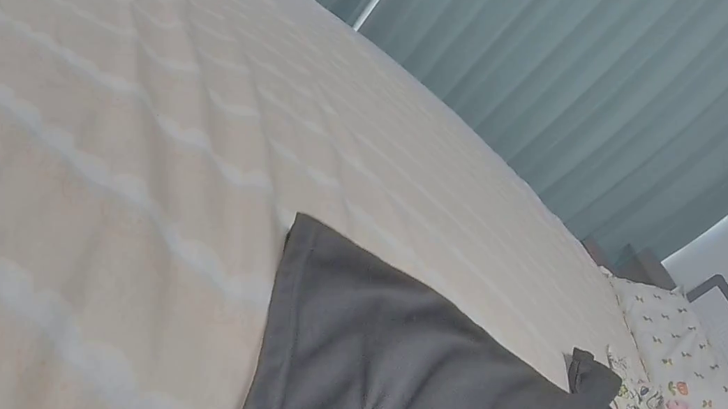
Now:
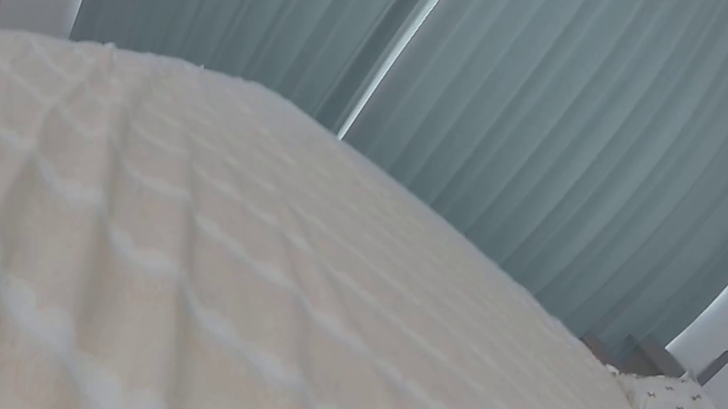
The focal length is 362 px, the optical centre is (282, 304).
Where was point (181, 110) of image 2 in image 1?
[220, 6]
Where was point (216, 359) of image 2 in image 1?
[287, 167]
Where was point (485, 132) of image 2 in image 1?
[498, 33]
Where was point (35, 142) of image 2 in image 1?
[132, 30]
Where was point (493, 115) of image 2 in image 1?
[508, 17]
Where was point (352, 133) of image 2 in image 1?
[368, 26]
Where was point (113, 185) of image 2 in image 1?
[198, 62]
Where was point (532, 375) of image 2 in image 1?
[517, 242]
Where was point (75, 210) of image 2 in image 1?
[181, 76]
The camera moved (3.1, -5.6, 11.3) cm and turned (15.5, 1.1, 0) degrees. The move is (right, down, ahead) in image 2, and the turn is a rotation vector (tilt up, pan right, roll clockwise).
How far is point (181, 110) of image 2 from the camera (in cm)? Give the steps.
Match in image 1: (220, 6)
Lens distortion: too large to triangulate
Depth by eye ≈ 43.6 cm
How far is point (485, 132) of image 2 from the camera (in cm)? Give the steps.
Match in image 1: (498, 33)
Lens distortion: too large to triangulate
Depth by eye ≈ 118.4 cm
